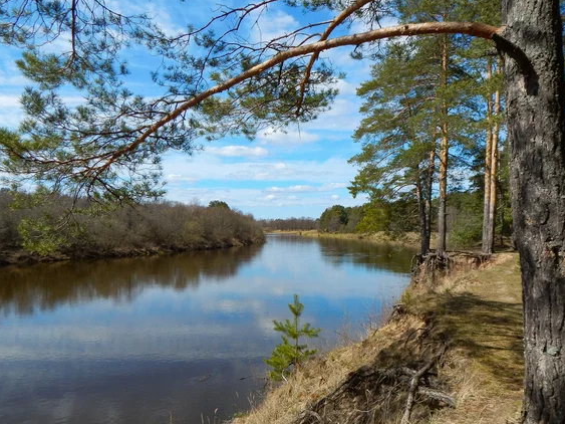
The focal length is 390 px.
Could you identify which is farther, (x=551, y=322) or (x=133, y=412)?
(x=133, y=412)

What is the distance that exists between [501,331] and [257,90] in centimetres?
451

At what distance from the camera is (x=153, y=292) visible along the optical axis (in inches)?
732

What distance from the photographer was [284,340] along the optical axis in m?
7.06

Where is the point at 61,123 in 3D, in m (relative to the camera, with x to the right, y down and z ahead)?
(-2.32, -0.93, 4.29)

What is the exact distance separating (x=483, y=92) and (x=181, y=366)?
380 inches

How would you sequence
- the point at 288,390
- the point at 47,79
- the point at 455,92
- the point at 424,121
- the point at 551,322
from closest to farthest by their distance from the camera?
the point at 551,322 → the point at 47,79 → the point at 288,390 → the point at 455,92 → the point at 424,121

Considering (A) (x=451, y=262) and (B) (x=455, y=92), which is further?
(A) (x=451, y=262)

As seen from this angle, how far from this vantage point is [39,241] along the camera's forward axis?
4.54 metres

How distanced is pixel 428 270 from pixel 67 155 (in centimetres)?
975

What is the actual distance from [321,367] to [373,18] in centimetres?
526

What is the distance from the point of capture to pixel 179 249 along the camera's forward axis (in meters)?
44.8

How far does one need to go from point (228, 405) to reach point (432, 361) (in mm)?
4771

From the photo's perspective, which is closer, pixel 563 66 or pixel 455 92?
pixel 563 66

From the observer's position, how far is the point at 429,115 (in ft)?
36.7

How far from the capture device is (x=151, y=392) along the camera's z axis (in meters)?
8.11

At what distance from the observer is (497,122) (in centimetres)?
936

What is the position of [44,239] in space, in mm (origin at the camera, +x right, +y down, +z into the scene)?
(-2669, 315, 4554)

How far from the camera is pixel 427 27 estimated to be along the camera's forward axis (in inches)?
108

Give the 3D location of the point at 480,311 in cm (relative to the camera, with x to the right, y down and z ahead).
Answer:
(328, 165, 630)

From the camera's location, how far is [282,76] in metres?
4.50

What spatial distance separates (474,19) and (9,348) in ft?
49.2

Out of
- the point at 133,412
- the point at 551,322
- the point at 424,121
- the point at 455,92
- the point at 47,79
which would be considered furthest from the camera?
the point at 424,121
